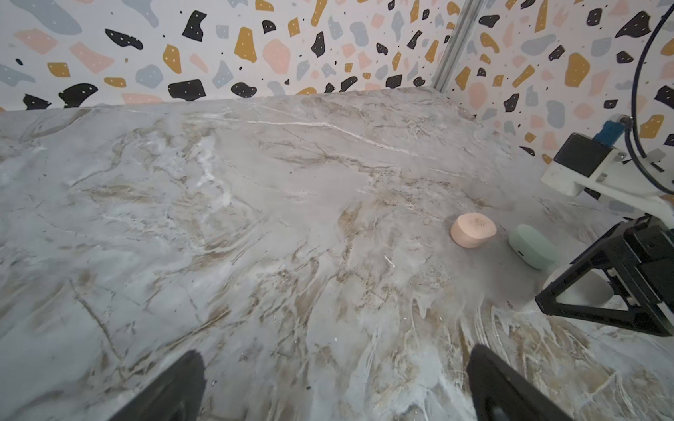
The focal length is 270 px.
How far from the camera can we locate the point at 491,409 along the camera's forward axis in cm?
8.2

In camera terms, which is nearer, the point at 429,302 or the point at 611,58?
the point at 429,302

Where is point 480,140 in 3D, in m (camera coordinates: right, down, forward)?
(0.318, -0.145, 0.596)

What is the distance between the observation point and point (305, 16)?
503 mm

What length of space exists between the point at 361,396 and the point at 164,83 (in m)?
0.523

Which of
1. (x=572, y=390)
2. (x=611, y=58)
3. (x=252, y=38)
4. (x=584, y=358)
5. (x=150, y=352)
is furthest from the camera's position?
(x=611, y=58)

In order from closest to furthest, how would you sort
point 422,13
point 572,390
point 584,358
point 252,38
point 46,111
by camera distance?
point 572,390 → point 584,358 → point 46,111 → point 252,38 → point 422,13

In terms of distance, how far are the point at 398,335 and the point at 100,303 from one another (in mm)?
266

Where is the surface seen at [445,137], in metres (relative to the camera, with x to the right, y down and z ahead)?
(0.231, -0.145, 0.570)

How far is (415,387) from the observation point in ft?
0.759

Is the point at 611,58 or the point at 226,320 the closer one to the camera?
the point at 226,320

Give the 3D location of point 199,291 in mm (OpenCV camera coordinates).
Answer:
(-128, 71, 247)

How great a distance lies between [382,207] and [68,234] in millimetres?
350

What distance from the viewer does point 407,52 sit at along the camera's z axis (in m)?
0.685

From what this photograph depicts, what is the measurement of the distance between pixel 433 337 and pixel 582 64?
63.6cm

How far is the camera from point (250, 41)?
1.580ft

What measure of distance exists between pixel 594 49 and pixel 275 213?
0.689m

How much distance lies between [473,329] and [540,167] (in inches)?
17.63

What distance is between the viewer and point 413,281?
1.001 feet

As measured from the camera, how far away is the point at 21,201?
27.1cm

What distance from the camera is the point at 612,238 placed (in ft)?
0.679

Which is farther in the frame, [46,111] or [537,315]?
[46,111]

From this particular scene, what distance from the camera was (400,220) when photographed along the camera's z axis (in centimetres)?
36.8
